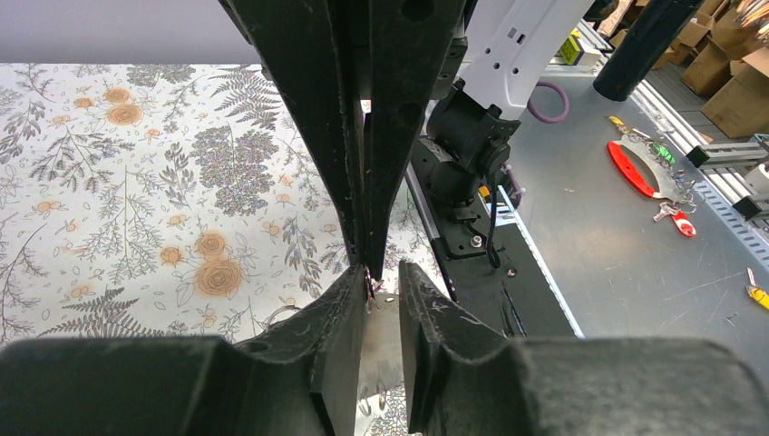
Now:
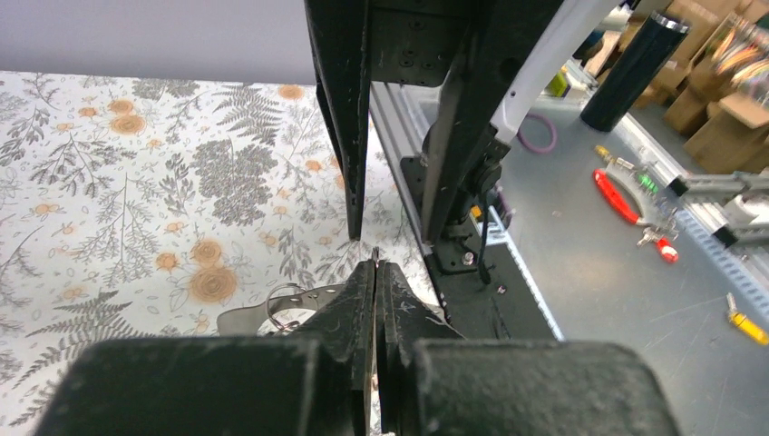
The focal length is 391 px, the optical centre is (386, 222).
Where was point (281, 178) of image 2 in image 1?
[283, 164]
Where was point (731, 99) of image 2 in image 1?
[756, 55]
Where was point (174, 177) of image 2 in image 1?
[174, 168]
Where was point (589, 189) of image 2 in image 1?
[603, 162]
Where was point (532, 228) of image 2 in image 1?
[543, 207]
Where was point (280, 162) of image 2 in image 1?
[281, 147]
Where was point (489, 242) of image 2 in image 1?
[498, 223]
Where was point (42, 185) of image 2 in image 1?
[42, 182]
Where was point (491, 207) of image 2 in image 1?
[499, 187]
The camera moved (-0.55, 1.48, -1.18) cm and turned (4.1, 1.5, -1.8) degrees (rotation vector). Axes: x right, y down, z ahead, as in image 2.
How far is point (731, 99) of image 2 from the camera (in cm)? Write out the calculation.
In image 1: (756, 55)
Lens distortion: small
With the camera's turn undone = (756, 55) rotated by (-4.1, -1.5, 1.8) degrees = (732, 101)
Shift in y = 101 - 99 = 2 px, too small to triangulate
Depth ≈ 233.3 cm
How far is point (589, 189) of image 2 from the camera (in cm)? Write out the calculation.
In image 1: (603, 162)
Lens distortion: small
With the camera's turn undone = (603, 162) rotated by (-4.1, -1.5, 1.8) degrees = (590, 198)
Shift in y = 198 - 189 = 9 px, too small to triangulate
Depth ≈ 63.6 cm
